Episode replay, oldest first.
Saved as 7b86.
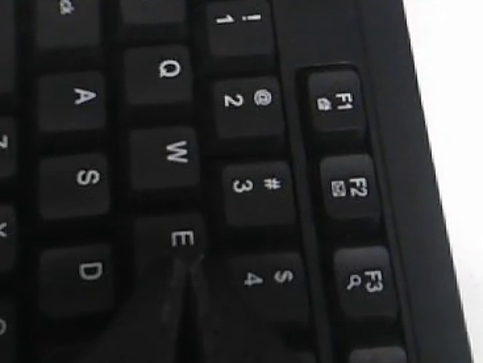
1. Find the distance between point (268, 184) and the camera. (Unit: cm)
around 13.6 cm
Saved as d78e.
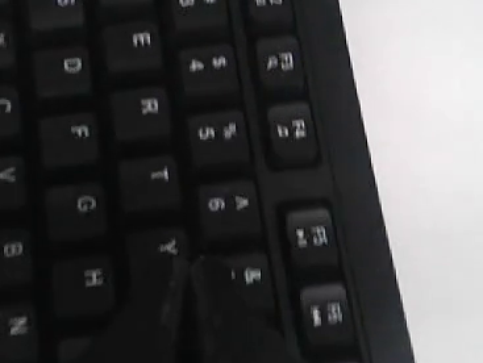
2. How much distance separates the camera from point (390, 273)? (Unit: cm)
around 16.7 cm
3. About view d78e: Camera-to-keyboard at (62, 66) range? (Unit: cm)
around 16.6 cm
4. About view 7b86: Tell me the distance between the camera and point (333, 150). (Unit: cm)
around 14.0 cm
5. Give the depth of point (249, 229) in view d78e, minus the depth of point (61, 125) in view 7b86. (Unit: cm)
2.7 cm
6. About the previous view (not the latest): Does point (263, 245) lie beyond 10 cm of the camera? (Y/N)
Y
